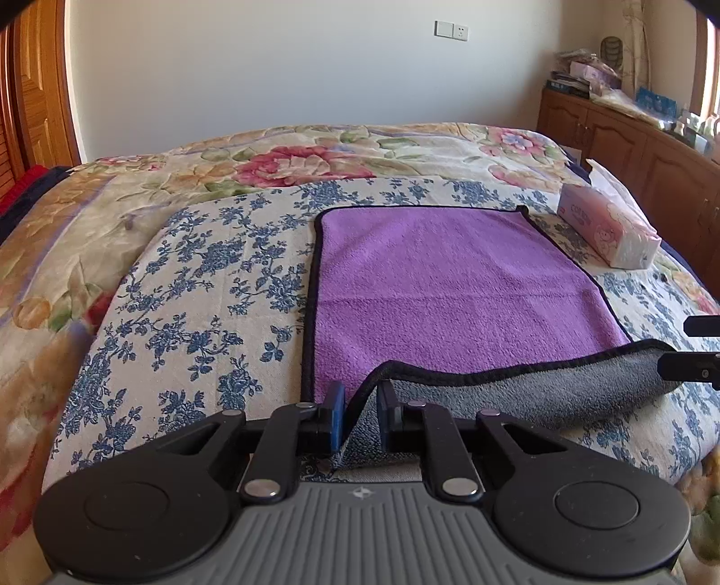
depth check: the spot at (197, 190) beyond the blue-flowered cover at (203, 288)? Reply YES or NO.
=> YES
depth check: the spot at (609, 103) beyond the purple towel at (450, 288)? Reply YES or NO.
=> YES
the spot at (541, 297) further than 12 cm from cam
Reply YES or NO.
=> YES
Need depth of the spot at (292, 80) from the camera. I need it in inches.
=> about 48.6 in
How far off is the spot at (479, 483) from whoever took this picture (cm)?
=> about 6.0 cm
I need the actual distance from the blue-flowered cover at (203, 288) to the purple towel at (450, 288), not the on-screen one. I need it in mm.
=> about 217 mm
